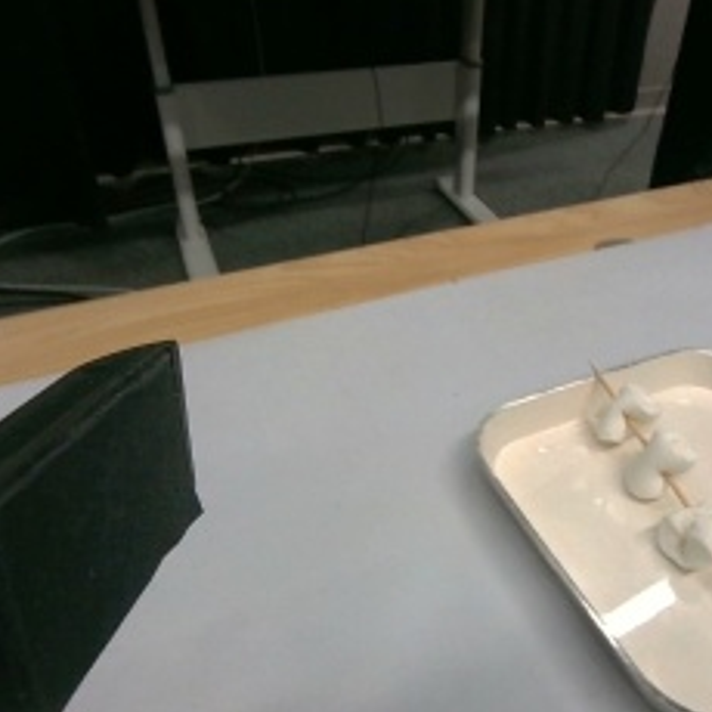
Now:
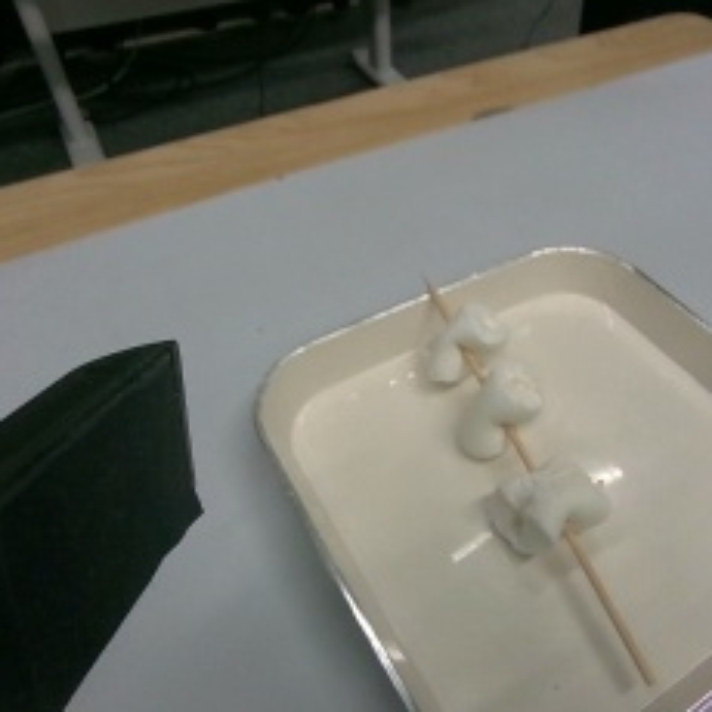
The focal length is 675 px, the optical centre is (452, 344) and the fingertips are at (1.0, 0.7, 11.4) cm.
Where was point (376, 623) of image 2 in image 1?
[584, 606]
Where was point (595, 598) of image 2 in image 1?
out of view
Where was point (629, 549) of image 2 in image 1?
out of view
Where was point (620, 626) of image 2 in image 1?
out of view
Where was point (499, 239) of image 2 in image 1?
[638, 342]
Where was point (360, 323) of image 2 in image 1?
[546, 392]
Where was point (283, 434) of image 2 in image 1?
[491, 469]
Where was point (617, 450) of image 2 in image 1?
out of view
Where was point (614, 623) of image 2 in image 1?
out of view
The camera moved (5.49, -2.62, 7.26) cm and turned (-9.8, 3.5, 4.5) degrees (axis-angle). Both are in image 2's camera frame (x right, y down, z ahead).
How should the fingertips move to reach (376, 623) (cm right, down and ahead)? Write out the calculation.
Same point in image 1: (584, 606)
Lens distortion: small
Corrected for the turn = (584, 606) rotated by (9.8, -3.5, -4.5) degrees = (551, 470)
Disparity in x = 551 - 376 = 175 px
Pixels from centre = 551 - 452 = 99 px
Depth = (focal length * move right - pixels from centre * move ahead) / disparity = (675 * 5.49 - 99 * 7.26) / 175 = (3705.75 - 718.74) / 175 = 2987.01 / 175 = 17.1 cm
Right of the camera = (x - centre x) * depth / focal length = (376 - 452) * 17.1 / 675 = -1.9 cm
Down from the camera = (y - centre y) * depth / focal length = (623 - 344) * 17.1 / 675 = 7.1 cm
Offset = (right, down, depth) - fingertips = (-1.9, 7.1, 17.1) - (1.0, 0.7, 11.4) = (-2.9, 6.4, 5.7) cm
Between the fingers? no
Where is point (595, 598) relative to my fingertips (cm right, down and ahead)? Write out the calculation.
Same point in image 1: out of view, so can't triangulate
Depth by eye ~ 18.4 cm
Right of the camera = (x - centre x) * depth / focal length = (595 - 452) * 18.4 / 675 = 3.9 cm
Down from the camera = (y - centre y) * depth / focal length = (598 - 344) * 18.4 / 675 = 6.9 cm
Offset = (right, down, depth) - fingertips = (3.9, 6.9, 18.4) - (1.0, 0.7, 11.4) = (2.9, 6.2, 7.0) cm
Between the fingers? no
